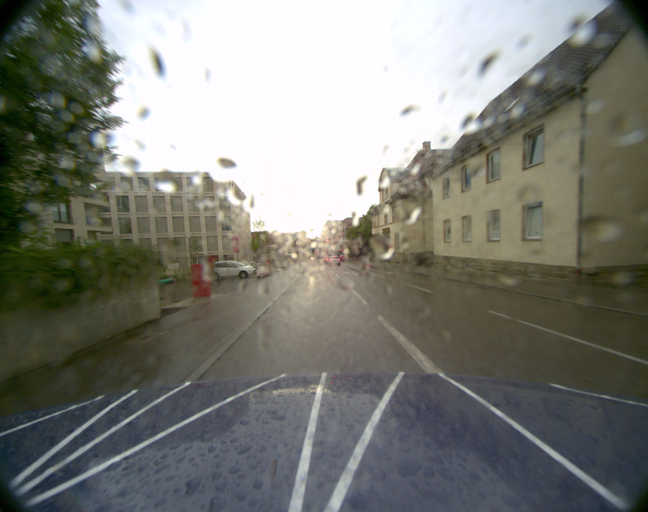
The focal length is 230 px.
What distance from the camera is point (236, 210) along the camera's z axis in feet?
146

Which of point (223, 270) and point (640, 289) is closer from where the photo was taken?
point (640, 289)

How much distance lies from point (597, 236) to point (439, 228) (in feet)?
31.0

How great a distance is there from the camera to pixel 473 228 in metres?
13.3

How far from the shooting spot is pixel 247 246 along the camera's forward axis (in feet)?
149

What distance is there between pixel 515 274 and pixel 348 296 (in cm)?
813

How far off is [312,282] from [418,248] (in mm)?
15174

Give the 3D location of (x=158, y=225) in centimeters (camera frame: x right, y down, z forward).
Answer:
(-3028, -596, 4123)

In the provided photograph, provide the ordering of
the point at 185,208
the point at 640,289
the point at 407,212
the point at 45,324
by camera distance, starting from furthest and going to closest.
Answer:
1. the point at 185,208
2. the point at 407,212
3. the point at 640,289
4. the point at 45,324

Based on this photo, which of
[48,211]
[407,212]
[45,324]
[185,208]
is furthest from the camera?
[185,208]

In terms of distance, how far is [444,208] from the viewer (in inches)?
640

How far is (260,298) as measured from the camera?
30.1ft

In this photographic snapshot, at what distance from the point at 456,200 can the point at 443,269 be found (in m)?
5.01

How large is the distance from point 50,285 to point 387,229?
28.6 m

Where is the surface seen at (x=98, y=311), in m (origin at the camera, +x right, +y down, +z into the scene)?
(-4.27, 1.00, 4.28)

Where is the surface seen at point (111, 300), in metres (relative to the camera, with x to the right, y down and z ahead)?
(-4.29, 0.84, 4.56)

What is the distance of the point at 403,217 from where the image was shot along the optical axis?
24277mm

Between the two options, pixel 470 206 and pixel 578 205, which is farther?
pixel 470 206

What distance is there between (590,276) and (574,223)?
74.2 inches

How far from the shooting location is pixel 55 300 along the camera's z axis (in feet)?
11.6

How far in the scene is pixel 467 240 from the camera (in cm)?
1420

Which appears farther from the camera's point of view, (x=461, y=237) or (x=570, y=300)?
(x=461, y=237)

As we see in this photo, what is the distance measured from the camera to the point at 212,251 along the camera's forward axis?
143 feet
